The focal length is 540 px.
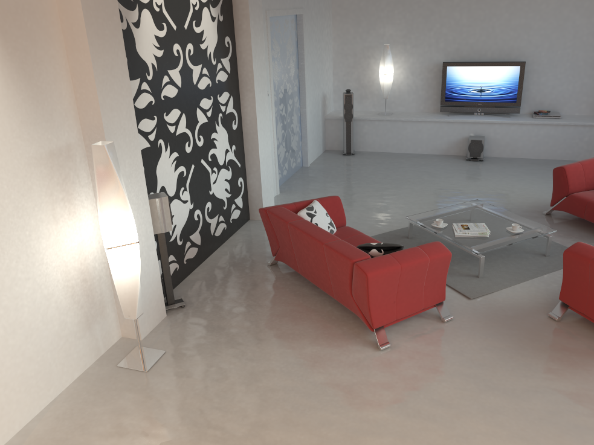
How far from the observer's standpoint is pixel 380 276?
413cm

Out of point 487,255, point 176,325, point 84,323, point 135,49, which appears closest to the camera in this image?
point 84,323

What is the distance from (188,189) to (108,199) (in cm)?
181

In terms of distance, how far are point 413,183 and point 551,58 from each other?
344 cm

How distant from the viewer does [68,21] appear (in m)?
3.67

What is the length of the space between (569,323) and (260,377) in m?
2.66

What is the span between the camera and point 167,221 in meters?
4.72

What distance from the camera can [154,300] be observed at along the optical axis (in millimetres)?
4734

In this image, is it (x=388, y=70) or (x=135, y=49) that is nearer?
(x=135, y=49)

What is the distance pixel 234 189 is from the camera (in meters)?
6.57

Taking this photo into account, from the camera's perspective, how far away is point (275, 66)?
7.76m

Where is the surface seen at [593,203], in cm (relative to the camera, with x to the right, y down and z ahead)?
(338, -22, 608)

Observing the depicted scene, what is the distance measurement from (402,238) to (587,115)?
17.0 feet

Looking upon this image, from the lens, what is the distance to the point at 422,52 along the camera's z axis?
381 inches

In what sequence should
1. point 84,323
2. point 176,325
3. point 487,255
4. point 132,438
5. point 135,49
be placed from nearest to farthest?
1. point 132,438
2. point 84,323
3. point 135,49
4. point 176,325
5. point 487,255

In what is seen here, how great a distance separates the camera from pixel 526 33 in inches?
356

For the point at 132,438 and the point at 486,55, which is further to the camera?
the point at 486,55

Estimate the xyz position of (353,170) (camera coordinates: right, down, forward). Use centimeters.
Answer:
(94, -87, 896)

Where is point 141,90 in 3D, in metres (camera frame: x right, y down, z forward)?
(-1.34, -1.13, 4.63)

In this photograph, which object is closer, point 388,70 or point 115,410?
point 115,410

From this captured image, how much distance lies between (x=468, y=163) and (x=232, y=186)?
14.9ft

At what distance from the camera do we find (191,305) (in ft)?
16.7

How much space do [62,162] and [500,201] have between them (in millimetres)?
5652
